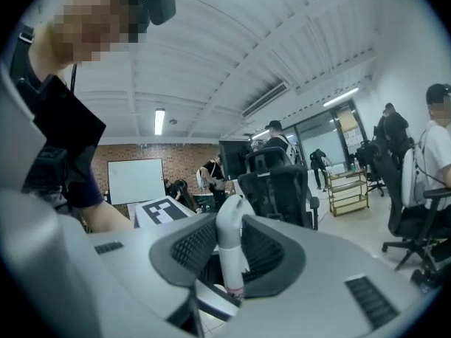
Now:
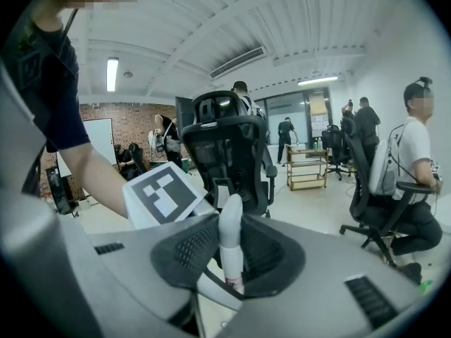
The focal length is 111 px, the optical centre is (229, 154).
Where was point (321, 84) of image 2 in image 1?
[345, 98]
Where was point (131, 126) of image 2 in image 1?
[175, 163]
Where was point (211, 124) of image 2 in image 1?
[265, 174]
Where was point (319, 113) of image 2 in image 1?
[350, 128]
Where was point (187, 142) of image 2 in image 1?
[242, 186]
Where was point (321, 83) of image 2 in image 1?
[345, 98]
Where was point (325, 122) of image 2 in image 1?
[358, 136]
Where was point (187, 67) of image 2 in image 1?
[222, 111]
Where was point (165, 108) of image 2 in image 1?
[205, 147]
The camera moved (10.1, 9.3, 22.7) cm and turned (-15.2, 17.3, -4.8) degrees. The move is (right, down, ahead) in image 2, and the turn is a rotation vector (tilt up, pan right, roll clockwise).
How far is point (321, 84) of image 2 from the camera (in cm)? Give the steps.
In image 1: (345, 98)
Lens distortion: too large to triangulate
Estimated depth ~ 295.8 cm
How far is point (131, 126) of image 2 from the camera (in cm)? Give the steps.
In image 1: (175, 163)
Lens distortion: too large to triangulate
Estimated depth ~ 253.4 cm
